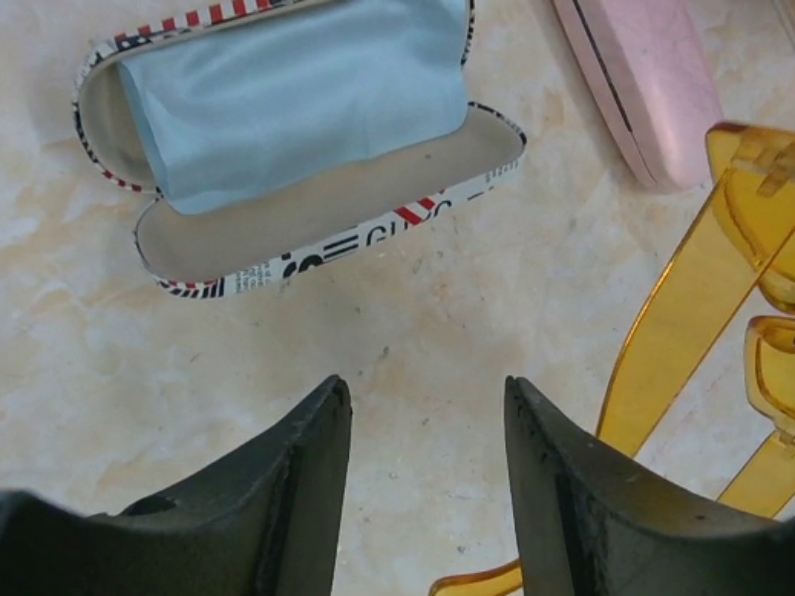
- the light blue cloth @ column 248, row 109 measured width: 6.1 cm
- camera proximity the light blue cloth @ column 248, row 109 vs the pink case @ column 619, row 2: the light blue cloth
